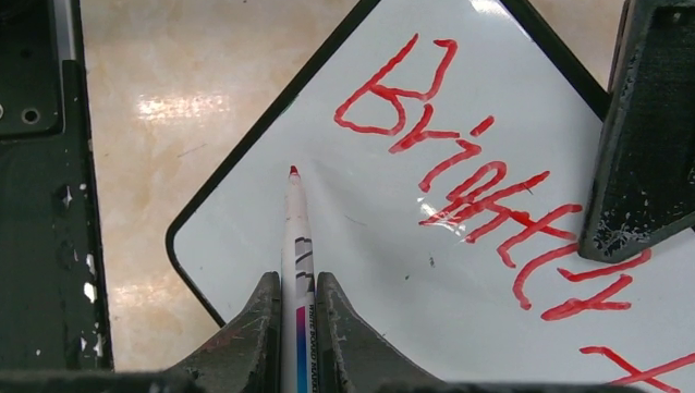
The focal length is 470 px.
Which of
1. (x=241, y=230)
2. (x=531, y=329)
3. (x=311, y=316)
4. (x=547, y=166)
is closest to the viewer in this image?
(x=311, y=316)

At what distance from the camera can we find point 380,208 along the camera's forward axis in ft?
0.625

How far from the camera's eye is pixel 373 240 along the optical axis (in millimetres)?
196

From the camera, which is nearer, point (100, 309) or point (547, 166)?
point (547, 166)

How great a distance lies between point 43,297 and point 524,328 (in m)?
0.254

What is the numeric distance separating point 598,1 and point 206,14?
0.314m

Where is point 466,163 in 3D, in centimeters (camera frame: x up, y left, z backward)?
(1.1, -4.2, -17.0)

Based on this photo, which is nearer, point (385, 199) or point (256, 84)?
point (385, 199)

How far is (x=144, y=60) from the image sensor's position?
0.303 metres

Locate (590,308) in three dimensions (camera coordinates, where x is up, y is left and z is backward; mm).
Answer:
(-39, -85, -168)

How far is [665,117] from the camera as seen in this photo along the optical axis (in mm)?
133

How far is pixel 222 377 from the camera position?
6.7 centimetres

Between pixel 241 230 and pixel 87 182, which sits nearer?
pixel 241 230

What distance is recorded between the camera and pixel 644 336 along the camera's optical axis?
16.3 centimetres

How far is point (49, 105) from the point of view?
273mm

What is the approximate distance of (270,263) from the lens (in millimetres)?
226

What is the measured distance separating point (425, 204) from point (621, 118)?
70mm

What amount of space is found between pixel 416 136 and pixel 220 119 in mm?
173

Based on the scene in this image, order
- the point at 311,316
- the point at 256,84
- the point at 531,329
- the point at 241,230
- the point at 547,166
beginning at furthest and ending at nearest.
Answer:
the point at 256,84 → the point at 241,230 → the point at 531,329 → the point at 547,166 → the point at 311,316

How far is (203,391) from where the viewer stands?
0.035 m

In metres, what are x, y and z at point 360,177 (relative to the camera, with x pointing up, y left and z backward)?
(0.007, -0.005, -0.190)

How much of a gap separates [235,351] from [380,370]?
0.026 metres

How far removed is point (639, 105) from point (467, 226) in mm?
67
